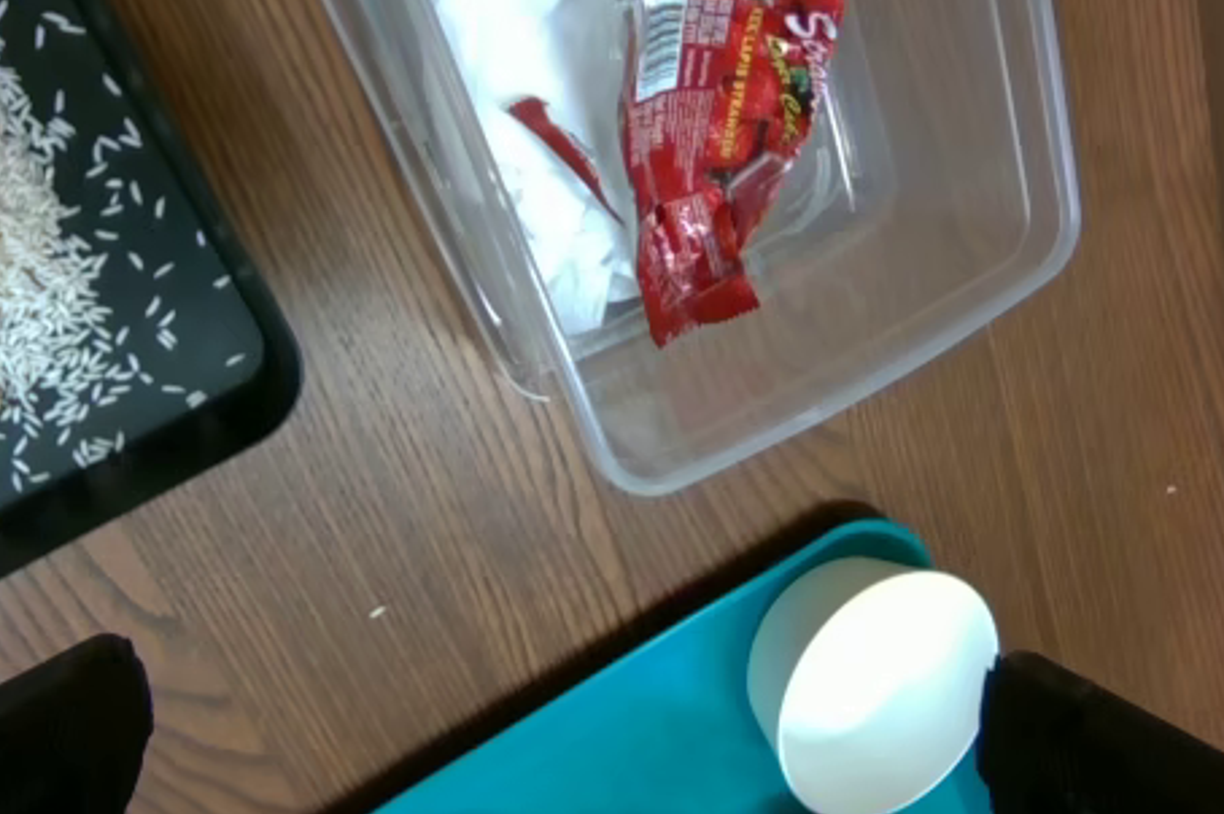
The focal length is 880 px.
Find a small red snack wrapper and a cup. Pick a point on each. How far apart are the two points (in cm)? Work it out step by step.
Small red snack wrapper: pixel (734, 36), depth ≈ 26.8 cm
Cup: pixel (872, 656), depth ≈ 37.9 cm
Gap across the image ≈ 24.0 cm
Depth gap = 37.9 - 26.8 = 11.1 cm
Total distance = √(gap across the image² + depth gap²) = √(24.0² + 11.1²) = 26.4 cm
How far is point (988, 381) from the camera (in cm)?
43.0
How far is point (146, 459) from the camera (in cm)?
29.5
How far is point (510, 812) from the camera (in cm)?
38.1
